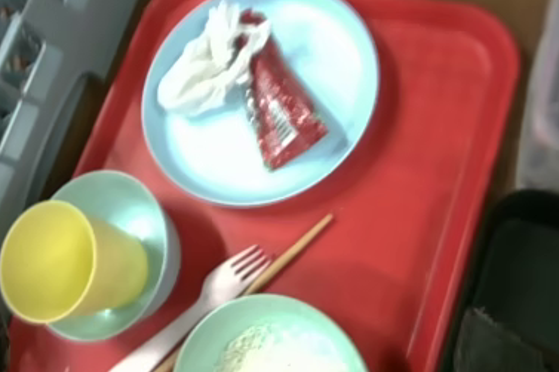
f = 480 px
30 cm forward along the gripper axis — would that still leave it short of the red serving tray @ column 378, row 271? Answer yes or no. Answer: No.
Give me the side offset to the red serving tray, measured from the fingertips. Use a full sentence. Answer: The left/right gap between the gripper fingers and the red serving tray measures 9.4 cm right.
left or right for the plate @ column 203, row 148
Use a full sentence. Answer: For alignment with the plate @ column 203, row 148, the direction of travel is left.
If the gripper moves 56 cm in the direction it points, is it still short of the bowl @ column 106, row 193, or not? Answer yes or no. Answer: No.
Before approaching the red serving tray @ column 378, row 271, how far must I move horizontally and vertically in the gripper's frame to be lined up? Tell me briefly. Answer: You'd move 9.4 cm right and 12.7 cm down.
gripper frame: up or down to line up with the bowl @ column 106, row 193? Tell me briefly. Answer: Move down.
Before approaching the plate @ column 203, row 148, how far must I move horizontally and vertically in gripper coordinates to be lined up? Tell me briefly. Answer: The gripper should go 2.3 cm left and 8.2 cm down.
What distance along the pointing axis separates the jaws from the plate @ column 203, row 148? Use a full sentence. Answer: The forward distance from the fingertips along the gripper's axis to the plate @ column 203, row 148 is 27.4 cm.
